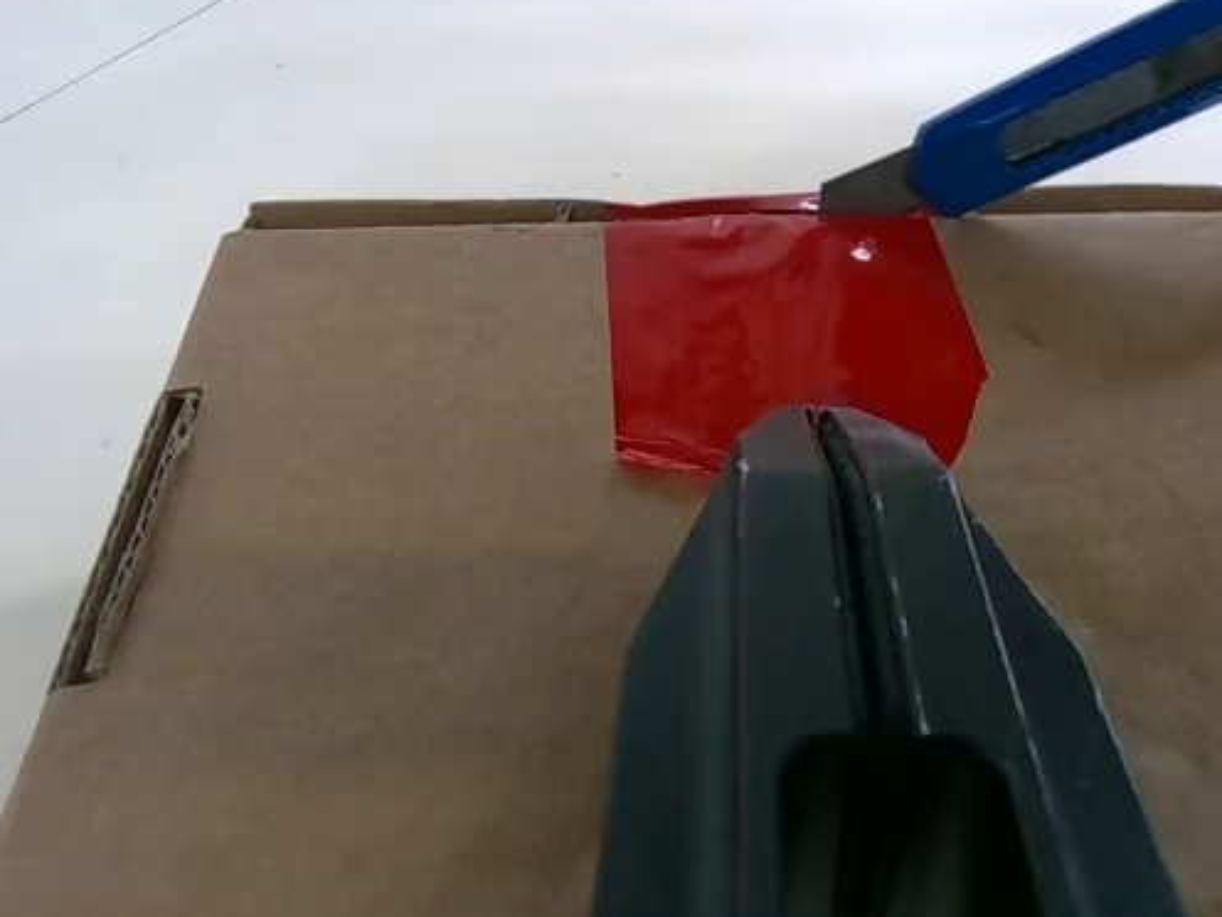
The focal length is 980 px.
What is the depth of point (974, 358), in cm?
12.4
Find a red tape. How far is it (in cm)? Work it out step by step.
Position in the image: (787, 316)
Opposite edges: (611, 345), (973, 323)
Apparent span = sqrt((973 - 611)**2 + (345 - 323)**2) = 363 px
Physical span ~ 4.7 cm
Distance = focal length * physical span / apparent span = 980 * 4.7 / 363 = 12.7 cm
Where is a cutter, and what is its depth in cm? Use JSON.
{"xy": [1181, 43], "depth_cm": 13.5}
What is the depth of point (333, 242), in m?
0.13
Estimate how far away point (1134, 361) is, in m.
0.12
